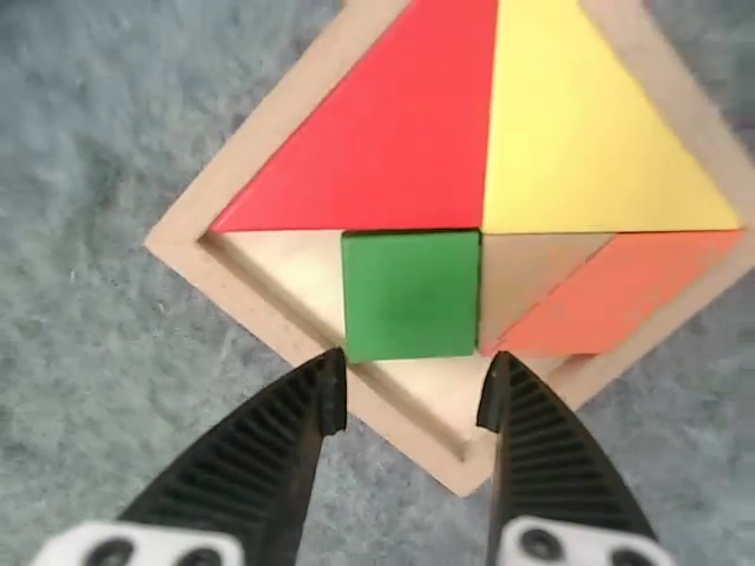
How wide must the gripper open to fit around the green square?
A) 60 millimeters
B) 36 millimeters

B) 36 millimeters

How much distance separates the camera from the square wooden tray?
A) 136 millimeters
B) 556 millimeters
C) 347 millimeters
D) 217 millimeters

A) 136 millimeters

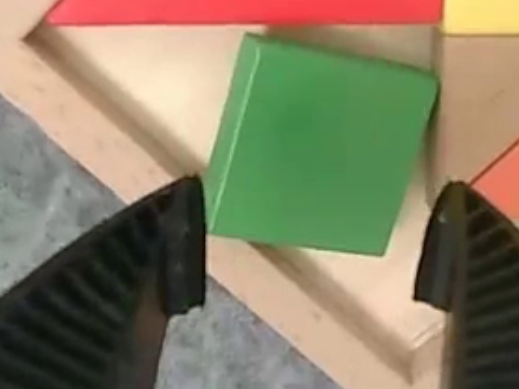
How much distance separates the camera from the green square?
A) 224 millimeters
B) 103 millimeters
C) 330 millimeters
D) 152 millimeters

D) 152 millimeters

